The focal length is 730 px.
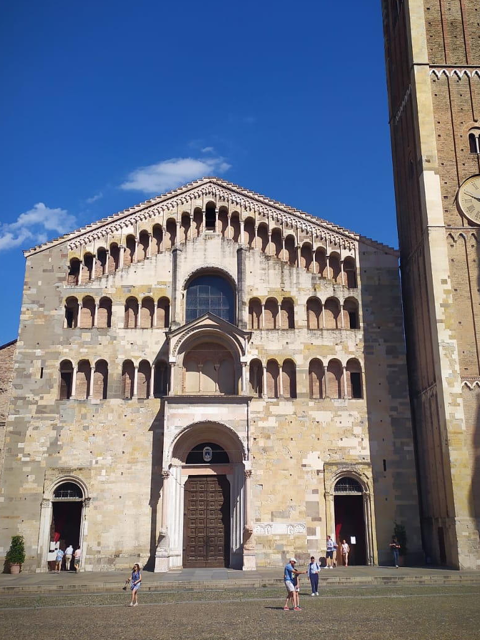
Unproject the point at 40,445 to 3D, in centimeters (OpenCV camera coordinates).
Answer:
(-814, 507, 3027)

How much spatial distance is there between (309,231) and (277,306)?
12.5 ft

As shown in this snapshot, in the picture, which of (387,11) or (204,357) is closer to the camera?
(204,357)

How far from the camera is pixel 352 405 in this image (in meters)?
30.8

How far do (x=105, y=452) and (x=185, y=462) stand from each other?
332 cm

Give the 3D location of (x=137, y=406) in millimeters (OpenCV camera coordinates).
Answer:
(-4263, 3545, 30654)

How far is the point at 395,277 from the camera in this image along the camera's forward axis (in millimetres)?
32294

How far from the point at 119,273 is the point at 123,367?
13.8ft

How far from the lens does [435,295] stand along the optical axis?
28913 millimetres

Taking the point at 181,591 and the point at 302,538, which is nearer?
the point at 181,591

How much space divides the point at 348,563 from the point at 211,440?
286 inches

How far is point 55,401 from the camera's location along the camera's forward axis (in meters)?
30.7

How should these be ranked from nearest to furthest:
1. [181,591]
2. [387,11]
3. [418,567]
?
[181,591], [418,567], [387,11]

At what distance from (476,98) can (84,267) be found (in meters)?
19.2

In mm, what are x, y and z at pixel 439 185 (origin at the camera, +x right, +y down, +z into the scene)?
(8493, -5696, 30401)

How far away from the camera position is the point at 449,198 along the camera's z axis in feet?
99.6

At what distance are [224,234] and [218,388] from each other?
6962 millimetres

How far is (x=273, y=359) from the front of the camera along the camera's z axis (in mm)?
31256

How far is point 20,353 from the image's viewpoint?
31.2 m

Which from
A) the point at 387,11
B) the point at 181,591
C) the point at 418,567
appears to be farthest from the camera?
the point at 387,11

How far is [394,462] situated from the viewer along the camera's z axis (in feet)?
99.3

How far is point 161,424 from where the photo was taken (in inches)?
1198

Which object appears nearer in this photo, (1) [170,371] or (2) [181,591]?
(2) [181,591]
